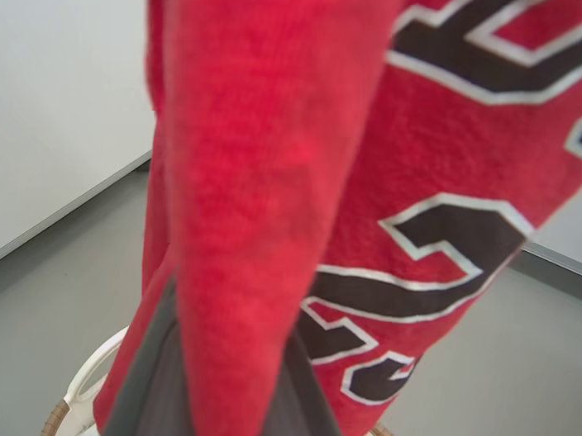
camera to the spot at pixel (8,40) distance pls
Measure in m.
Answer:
Around 0.413 m.
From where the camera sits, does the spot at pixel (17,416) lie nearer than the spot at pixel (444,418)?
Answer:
Yes
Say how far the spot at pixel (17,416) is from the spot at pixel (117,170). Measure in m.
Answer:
They're about 0.403 m apart.
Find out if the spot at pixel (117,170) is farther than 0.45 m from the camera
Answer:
Yes
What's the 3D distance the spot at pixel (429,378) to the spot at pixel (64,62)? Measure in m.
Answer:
Looks like 0.644 m.
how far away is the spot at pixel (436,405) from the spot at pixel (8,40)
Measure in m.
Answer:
Roughly 0.691 m.
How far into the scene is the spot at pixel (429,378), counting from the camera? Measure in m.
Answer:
About 0.581 m.
